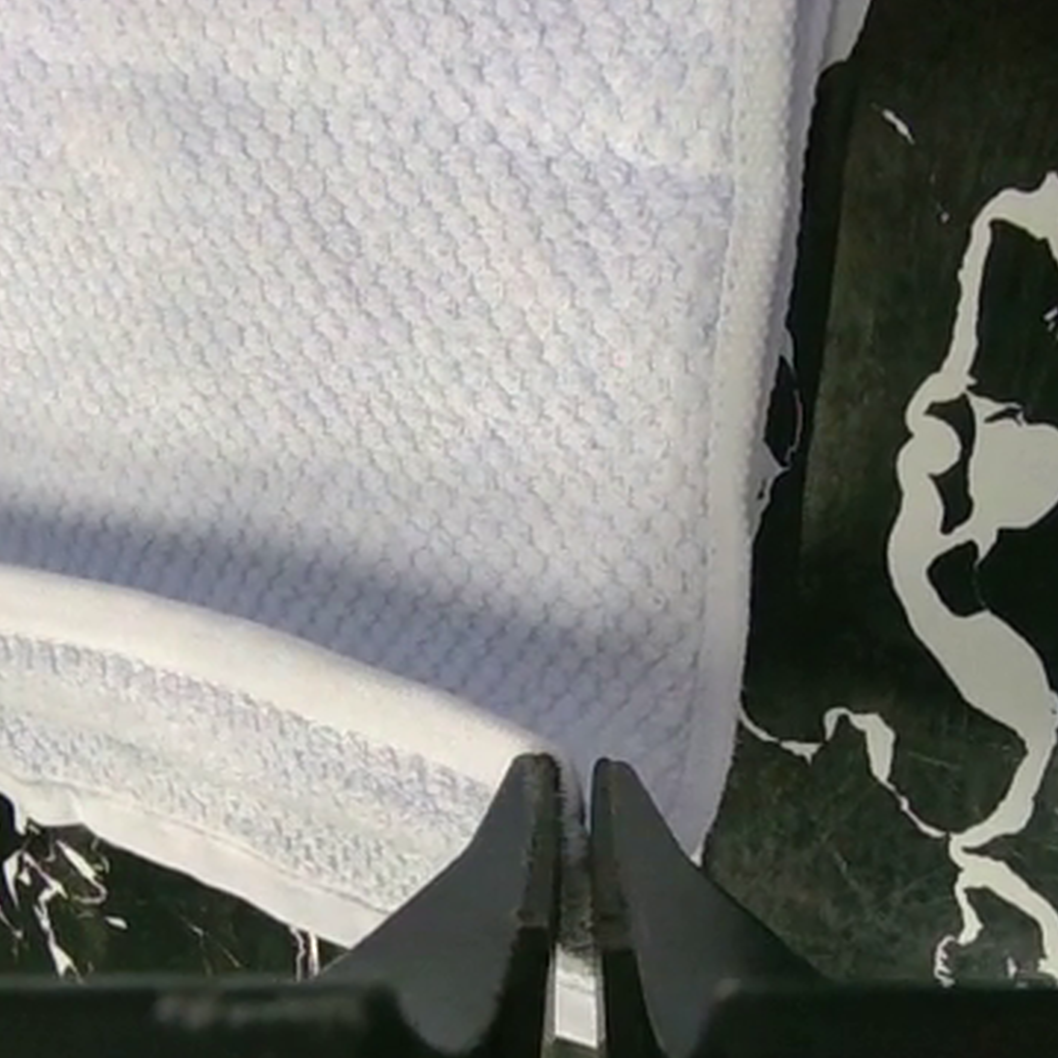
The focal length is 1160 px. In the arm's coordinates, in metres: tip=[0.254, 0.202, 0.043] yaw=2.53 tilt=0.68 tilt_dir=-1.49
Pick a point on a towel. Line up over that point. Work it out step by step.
Towel: at (221, 339)
Going straight down, the gripper lands at: (652, 720)
Error right in the image ≈ -0.071 m
Error up in the image ≈ 0.051 m
Image right, in the arm's axes = (cos(yaw), sin(yaw)) = (cos(2.53), sin(2.53)) = (-0.819, 0.574)
Image up, in the arm's axes = (-sin(yaw), cos(yaw)) = (-0.574, -0.819)
Move = error right * image right + error up * image up = -0.071 * (-0.819, 0.574) + 0.051 * (-0.574, -0.819) = (0.029, -0.083) m
Target = tip + move = (0.254, 0.202) + (0.029, -0.083) = (0.283, 0.119) m
Length of the move = sqrt(0.029^2 + (-0.083)^2) = 0.088 m
Already lined up (within 0.02 m)? 0.088 >= 0.02, so no
